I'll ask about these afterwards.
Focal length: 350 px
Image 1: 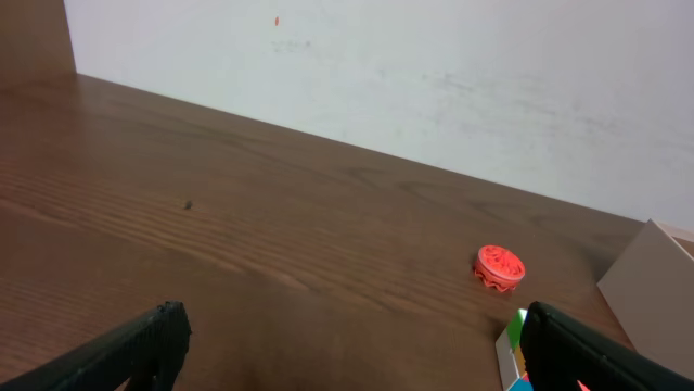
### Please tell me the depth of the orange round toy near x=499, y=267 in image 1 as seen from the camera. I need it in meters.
Close to 0.377 m.

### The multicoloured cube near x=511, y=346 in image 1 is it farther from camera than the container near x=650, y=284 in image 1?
No

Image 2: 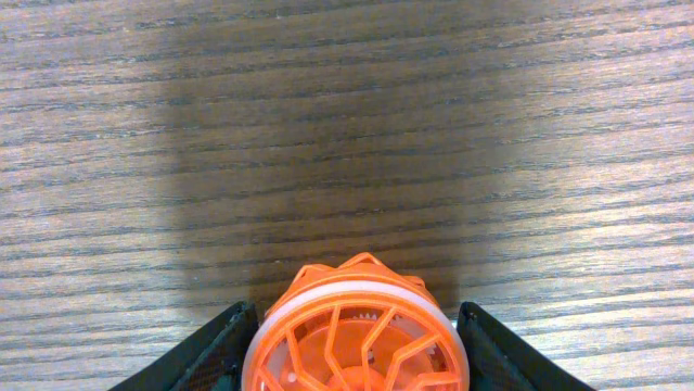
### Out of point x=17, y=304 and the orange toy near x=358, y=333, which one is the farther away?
I'd go with point x=17, y=304.

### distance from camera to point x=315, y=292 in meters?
It's roughly 0.076 m from the lens.

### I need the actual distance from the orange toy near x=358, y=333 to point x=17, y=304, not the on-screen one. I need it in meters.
Somewhere around 0.097 m.

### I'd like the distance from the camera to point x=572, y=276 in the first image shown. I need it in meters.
Approximately 0.435 m.

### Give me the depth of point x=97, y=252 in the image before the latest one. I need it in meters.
Depth: 0.308 m.

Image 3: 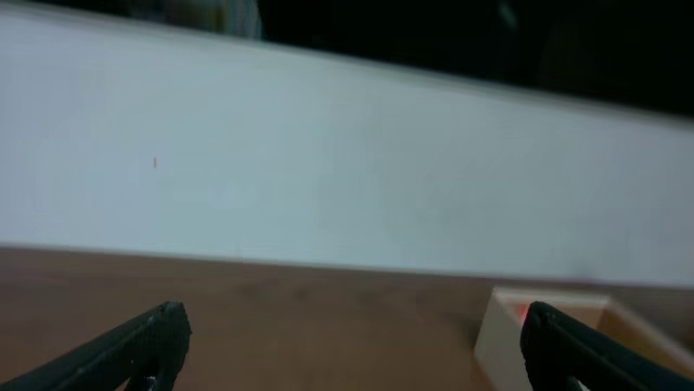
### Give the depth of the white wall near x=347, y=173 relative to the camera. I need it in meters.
0.621 m from the camera.

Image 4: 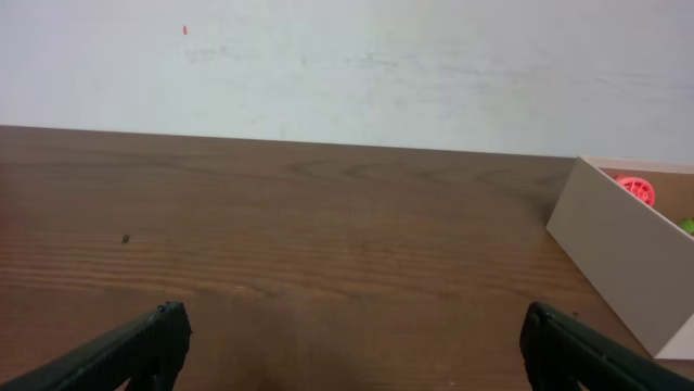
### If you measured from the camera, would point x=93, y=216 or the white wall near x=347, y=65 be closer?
Point x=93, y=216, I think.

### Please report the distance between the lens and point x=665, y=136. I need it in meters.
Depth: 0.644 m.

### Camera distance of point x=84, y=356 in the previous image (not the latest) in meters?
Its depth is about 0.064 m.

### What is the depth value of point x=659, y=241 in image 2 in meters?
Roughly 0.100 m from the viewpoint.

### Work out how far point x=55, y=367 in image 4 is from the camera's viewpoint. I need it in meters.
Point x=55, y=367 in image 4 sits about 0.061 m away.

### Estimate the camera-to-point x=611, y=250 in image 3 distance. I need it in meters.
It's roughly 0.782 m from the lens.

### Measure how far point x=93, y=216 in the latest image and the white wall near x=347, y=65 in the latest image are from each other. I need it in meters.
0.391 m or so.

